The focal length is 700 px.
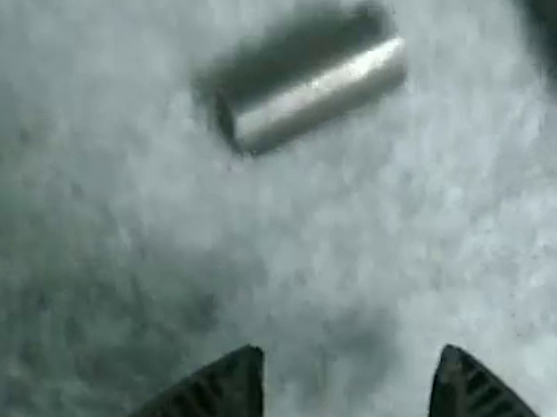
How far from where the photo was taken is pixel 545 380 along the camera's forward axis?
13.3 centimetres

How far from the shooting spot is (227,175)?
0.459 feet

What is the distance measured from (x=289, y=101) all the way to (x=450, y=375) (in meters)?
0.056

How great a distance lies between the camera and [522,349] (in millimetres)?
134

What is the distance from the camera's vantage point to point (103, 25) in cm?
14.4

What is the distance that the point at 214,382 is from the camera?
11.2cm

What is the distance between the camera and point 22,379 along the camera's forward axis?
135mm

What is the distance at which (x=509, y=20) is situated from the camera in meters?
0.142

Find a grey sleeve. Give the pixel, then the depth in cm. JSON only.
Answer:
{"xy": [309, 96], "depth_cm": 12.8}

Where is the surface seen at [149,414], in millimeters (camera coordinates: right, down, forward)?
(-19, 30, 103)

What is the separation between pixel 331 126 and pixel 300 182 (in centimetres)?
1.3

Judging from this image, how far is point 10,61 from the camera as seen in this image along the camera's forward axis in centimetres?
14.3

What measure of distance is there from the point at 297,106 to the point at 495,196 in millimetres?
44

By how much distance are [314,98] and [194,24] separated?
33 mm

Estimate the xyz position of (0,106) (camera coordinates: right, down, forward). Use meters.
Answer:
(-0.055, -0.020, 0.142)
